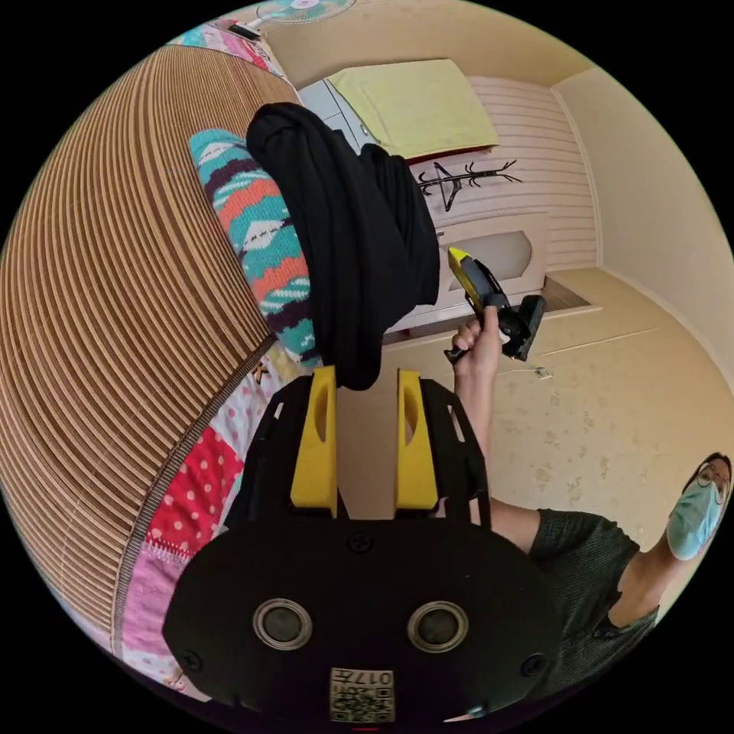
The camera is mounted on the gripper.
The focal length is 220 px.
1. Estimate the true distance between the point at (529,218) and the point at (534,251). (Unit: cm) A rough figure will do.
About 33 centimetres.
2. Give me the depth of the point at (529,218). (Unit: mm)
About 1245 millimetres.
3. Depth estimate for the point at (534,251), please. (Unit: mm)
About 1445 millimetres.
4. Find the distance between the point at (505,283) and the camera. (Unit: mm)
About 1744 millimetres.
